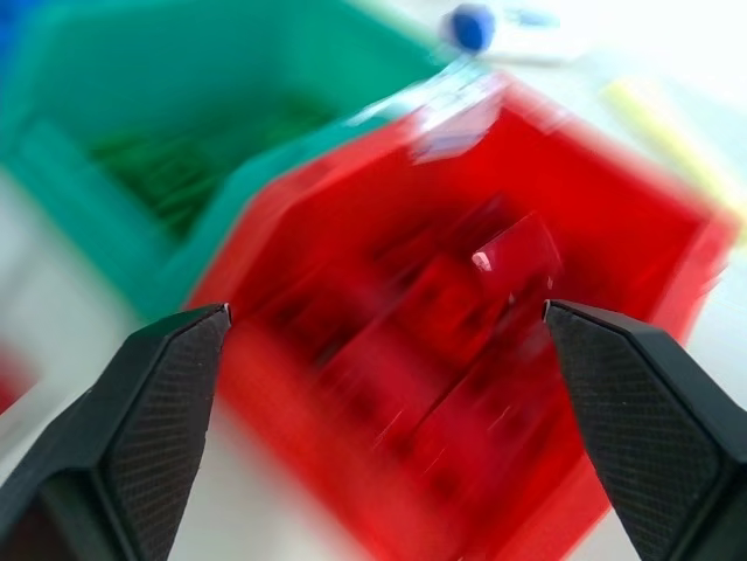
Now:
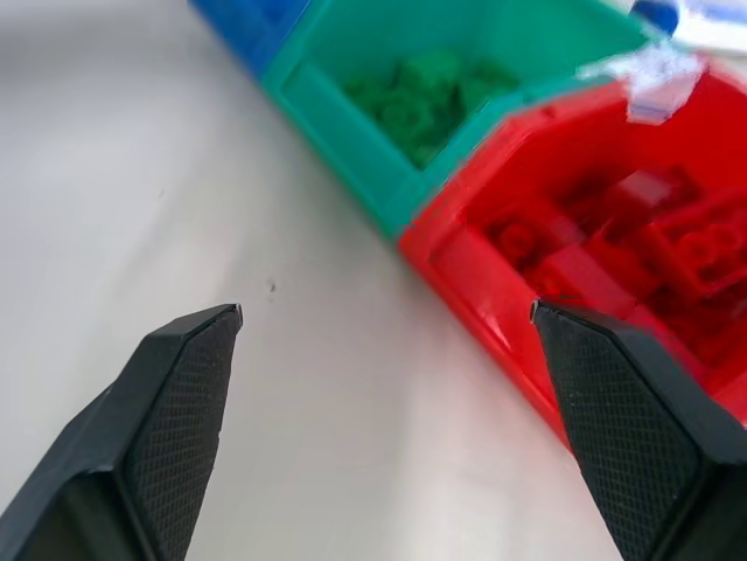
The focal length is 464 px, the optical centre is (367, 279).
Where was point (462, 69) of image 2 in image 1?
[263, 106]
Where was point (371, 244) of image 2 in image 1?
hidden
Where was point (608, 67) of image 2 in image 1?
[399, 102]
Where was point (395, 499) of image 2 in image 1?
out of view
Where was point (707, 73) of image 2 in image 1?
[504, 99]
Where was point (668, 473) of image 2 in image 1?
on the gripper
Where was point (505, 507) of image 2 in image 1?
out of view
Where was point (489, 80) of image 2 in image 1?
[295, 115]
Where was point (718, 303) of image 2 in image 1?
[541, 354]
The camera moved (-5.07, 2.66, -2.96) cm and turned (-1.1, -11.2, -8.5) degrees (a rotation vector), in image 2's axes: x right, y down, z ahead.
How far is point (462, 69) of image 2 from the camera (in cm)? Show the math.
In image 1: (263, 106)
Lens distortion: small
Without the rotation = (263, 106) rotated by (1.1, 11.2, 8.5) degrees = (381, 92)
Shift in x = 381 − 462 = -81 px
Pixels from centre = 381 − 367 = 14 px
Depth = (focal length × move right − pixels from centre × move ahead) ÷ shift = (464 × (-5.07) − 14 × (-2.96)) ÷ (-81) = (-2352.48 − (-41.44)) ÷ (-81) = -2311.04 ÷ (-81) = 28.5 cm
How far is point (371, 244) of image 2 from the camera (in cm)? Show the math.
In image 1: hidden, so can't triangulate
Depth ≈ 22.7 cm
